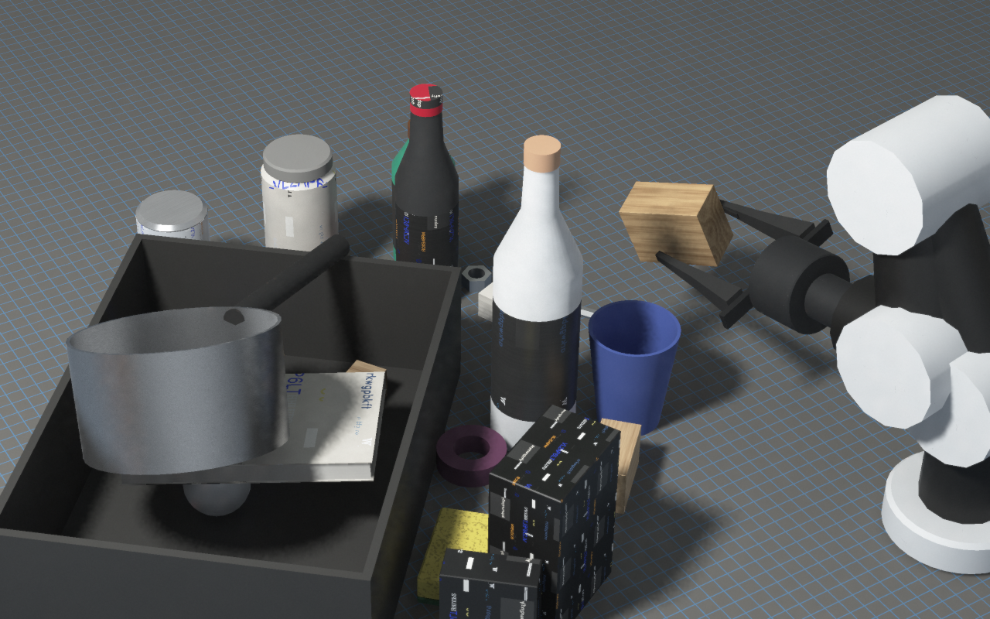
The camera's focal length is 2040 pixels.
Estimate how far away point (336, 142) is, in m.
2.204
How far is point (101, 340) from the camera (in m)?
1.662
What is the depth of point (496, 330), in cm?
174.3
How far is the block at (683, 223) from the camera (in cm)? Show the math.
Physical size ≈ 9.7 cm
Opposite edges: (623, 221), (730, 226)
Size in the image = sqrt((730 - 623)^2 + (226 - 221)^2) = 107 px
Distance from the camera = focal length * physical size / size in the image = 2040 * 9.7 / 107 = 184.9 cm
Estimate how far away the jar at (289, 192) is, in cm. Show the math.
Physical size ≈ 6.9 cm
Opposite edges: (262, 194), (336, 191)
Size in the image = sqrt((336 - 262)^2 + (194 - 191)^2) = 74 px
Distance from the camera = focal length * physical size / size in the image = 2040 * 6.9 / 74 = 190.2 cm
